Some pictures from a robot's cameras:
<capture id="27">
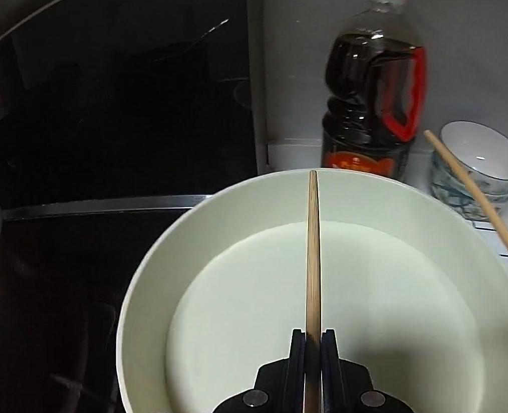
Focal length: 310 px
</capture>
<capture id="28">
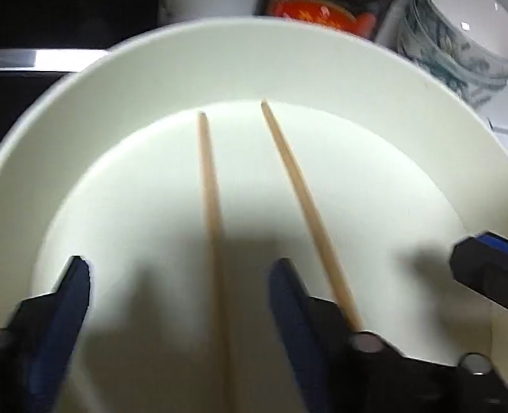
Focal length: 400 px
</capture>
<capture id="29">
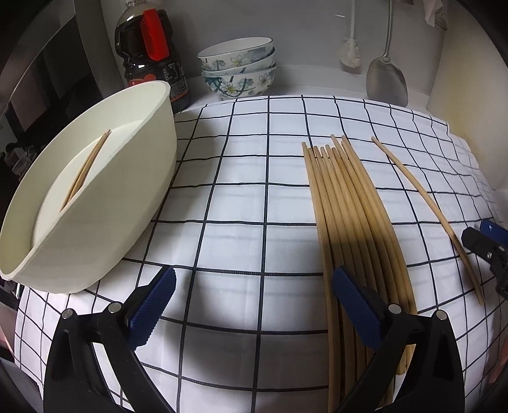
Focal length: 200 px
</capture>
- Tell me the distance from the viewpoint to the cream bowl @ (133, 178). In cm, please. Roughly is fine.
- 11cm.
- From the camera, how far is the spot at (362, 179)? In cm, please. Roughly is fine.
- 16cm.
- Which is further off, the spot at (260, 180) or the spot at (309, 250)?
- The spot at (260, 180).
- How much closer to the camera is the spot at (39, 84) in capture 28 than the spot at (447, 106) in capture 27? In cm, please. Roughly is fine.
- 8cm.
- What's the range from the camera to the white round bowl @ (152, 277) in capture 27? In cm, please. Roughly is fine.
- 22cm.
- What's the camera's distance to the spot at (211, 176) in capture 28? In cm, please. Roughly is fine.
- 21cm.
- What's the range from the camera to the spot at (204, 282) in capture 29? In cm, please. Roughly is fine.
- 12cm.
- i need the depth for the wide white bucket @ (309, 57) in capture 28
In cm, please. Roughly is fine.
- 22cm.
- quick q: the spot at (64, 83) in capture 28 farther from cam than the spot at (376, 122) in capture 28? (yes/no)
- No.
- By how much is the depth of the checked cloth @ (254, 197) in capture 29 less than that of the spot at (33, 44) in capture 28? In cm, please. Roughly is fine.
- 8cm.
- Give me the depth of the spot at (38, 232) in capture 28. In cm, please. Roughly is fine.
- 16cm.
